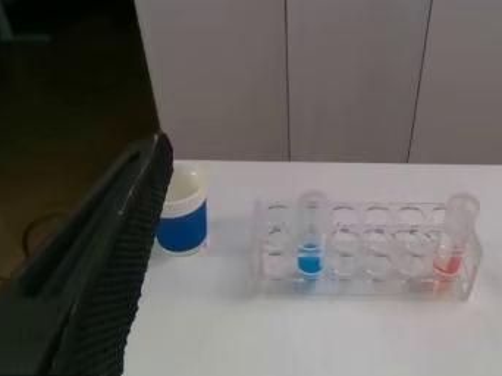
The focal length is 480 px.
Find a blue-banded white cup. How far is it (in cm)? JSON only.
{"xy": [184, 225], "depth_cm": 52.9}
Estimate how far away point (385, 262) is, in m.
0.49
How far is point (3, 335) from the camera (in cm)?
6.6
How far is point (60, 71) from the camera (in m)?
2.73
